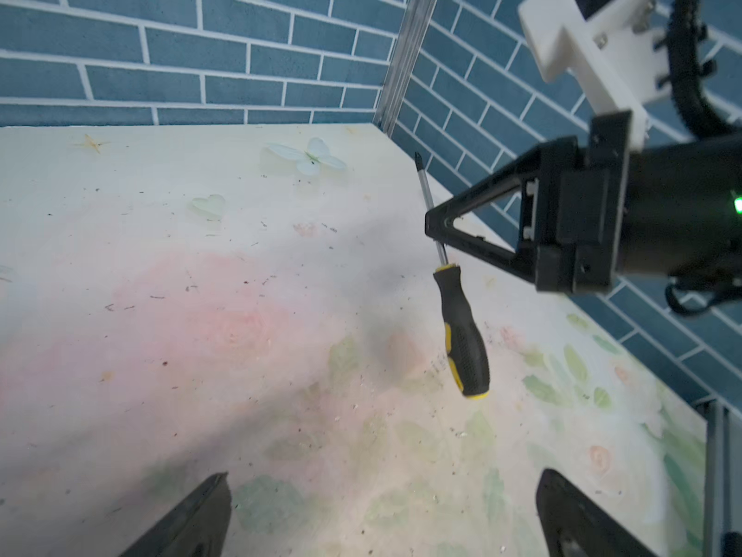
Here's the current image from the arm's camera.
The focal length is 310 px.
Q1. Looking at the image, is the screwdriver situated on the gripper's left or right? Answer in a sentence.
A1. Relative to the end effector, the screwdriver falls on the right.

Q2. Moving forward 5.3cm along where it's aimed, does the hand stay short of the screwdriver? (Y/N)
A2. Y

